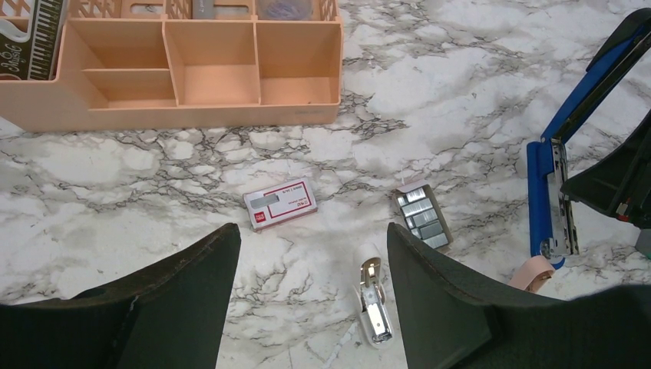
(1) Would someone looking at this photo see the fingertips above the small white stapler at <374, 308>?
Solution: Yes.
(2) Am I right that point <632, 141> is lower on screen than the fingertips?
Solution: No.
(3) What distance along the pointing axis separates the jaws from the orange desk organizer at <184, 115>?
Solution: The orange desk organizer at <184, 115>: 19.3 cm.
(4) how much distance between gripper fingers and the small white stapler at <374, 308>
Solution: The small white stapler at <374, 308> is 19.3 cm away.
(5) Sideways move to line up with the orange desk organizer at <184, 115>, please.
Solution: 13.8 cm left.
